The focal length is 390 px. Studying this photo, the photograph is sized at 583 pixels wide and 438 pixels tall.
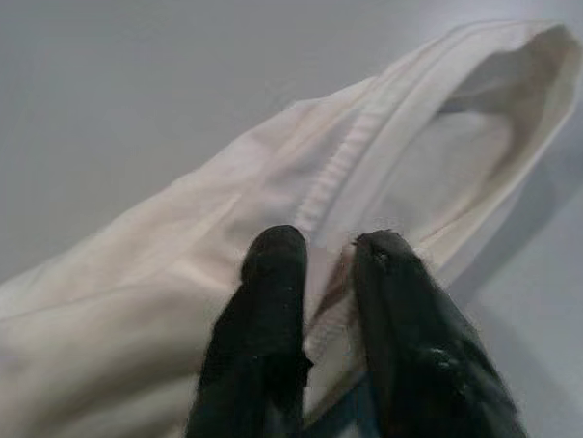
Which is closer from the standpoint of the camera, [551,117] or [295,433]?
[295,433]

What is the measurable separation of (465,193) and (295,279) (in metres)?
0.064

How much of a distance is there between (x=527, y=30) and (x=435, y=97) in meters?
0.032

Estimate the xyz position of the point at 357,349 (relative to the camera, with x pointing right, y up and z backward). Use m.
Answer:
(0.015, -0.030, -0.090)

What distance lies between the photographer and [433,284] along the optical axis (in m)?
0.072

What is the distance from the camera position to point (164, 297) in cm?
9.9

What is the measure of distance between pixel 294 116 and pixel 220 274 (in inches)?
2.49

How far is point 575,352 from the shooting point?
0.095 m

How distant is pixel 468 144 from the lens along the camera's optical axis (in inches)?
4.42

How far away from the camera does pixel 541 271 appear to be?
106 millimetres

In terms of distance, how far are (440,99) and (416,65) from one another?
0.044ft

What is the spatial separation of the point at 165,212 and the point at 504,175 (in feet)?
0.352

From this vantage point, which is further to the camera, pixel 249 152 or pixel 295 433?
pixel 249 152

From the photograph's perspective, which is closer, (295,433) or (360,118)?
(295,433)

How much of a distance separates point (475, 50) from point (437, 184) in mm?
40

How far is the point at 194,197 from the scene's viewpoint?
0.447 feet

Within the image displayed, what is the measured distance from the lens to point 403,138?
0.350 feet

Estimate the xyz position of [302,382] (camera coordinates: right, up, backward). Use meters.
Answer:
(0.002, -0.027, -0.064)

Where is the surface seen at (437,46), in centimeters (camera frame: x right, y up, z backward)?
(4.3, 5.1, -11.5)

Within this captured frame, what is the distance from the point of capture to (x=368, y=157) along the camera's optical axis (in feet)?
0.350

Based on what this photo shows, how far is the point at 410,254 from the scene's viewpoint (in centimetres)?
8.0
